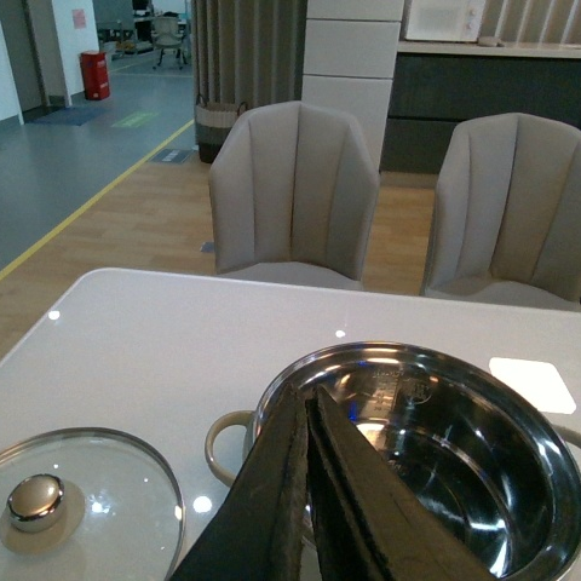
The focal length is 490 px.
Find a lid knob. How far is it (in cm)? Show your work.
Position in the image: (34, 501)
Endpoints: (35, 475), (35, 531)
Size in pixels = 531 - 475 = 56 px
Real size ≈ 4.5 cm
Distance = focal length × real size / size in pixels = 490 × 4.5 / 56 = 39.4 cm
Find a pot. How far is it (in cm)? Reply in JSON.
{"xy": [478, 454], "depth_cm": 41.6}
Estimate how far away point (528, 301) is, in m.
1.35
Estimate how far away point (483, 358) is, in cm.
68.5
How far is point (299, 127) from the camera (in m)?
1.40
